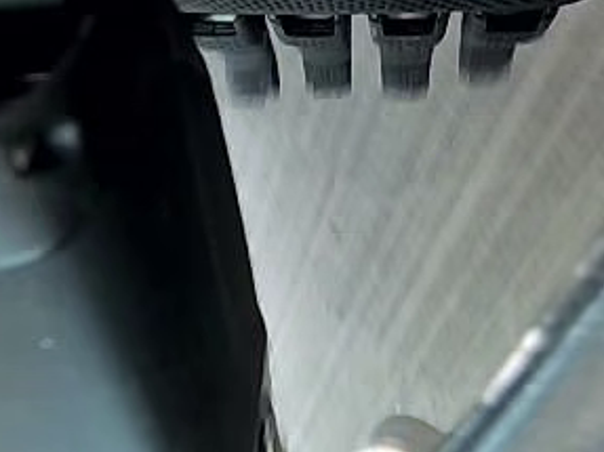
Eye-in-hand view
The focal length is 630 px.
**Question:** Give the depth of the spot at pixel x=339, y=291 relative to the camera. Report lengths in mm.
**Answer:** 1099 mm

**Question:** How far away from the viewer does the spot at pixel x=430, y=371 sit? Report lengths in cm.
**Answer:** 101.4 cm

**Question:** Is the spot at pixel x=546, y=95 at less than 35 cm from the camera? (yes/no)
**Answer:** No

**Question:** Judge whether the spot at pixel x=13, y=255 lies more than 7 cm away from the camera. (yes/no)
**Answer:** No

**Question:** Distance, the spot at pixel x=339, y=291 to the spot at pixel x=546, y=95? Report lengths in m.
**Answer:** 0.510 m

